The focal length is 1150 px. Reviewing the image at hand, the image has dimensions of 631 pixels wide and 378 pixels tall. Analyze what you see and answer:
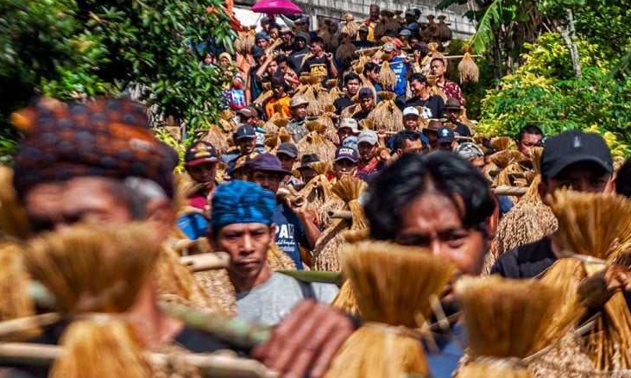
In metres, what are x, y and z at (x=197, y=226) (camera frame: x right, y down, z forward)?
(-0.67, 0.21, 6.51)

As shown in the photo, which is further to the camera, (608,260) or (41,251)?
(608,260)

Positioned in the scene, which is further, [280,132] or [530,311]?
[280,132]

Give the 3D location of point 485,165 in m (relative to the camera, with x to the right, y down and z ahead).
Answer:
(1.62, -0.23, 11.00)

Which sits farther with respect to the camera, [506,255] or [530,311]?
[506,255]

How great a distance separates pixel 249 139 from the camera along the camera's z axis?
1185cm

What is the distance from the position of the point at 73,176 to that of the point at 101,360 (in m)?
0.53

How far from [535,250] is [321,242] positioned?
4.53 metres

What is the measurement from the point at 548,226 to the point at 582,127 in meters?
5.09

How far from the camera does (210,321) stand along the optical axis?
7.23 ft

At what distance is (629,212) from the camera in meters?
3.09

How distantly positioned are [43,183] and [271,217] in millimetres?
3511

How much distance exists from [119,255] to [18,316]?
0.45m

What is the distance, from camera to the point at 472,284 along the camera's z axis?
209cm

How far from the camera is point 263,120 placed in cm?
1971

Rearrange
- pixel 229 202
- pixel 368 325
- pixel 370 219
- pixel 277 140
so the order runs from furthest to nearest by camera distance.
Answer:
1. pixel 277 140
2. pixel 229 202
3. pixel 370 219
4. pixel 368 325

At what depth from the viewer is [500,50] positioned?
70.7ft

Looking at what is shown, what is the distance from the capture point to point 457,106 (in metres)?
16.5

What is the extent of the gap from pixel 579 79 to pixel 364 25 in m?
11.2

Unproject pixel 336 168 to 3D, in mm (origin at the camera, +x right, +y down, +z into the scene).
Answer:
(199, -195, 11070)

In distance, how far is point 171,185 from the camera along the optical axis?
241cm

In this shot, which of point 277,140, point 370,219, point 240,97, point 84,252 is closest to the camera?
point 84,252

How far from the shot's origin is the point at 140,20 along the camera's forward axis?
8816mm
